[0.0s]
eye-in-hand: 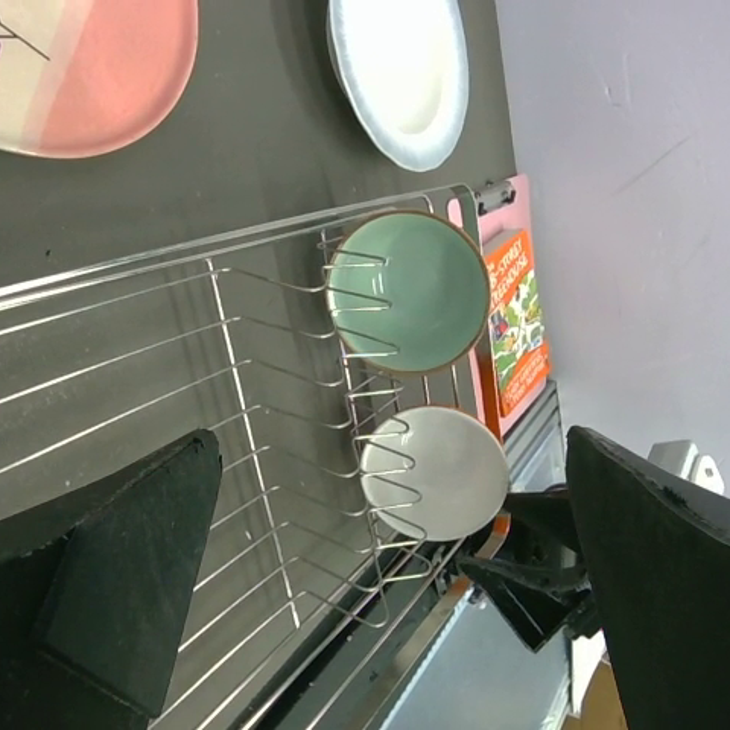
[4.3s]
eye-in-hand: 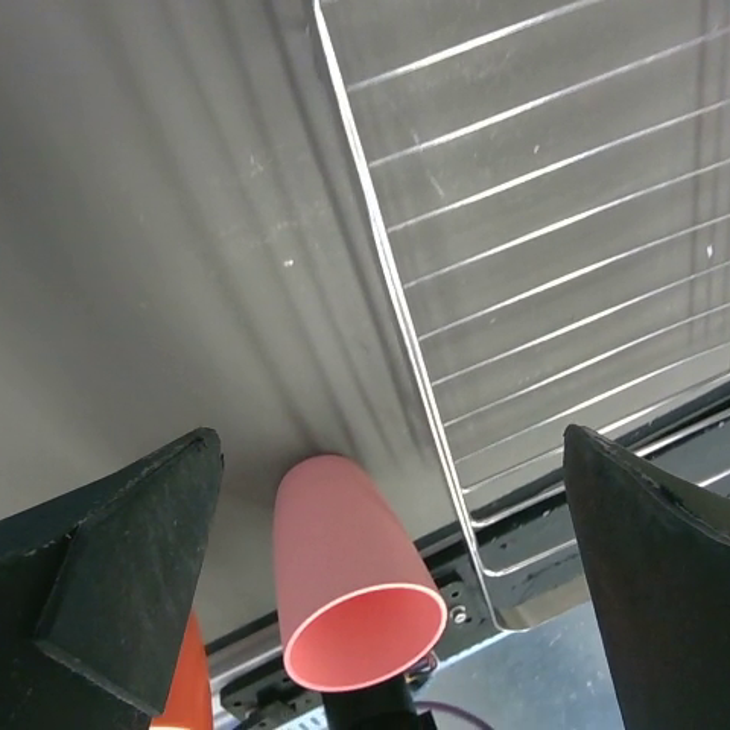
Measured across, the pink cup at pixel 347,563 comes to three inches.
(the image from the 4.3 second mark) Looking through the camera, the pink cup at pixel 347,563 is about eleven inches away.
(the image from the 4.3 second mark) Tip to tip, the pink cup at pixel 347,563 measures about five inches.
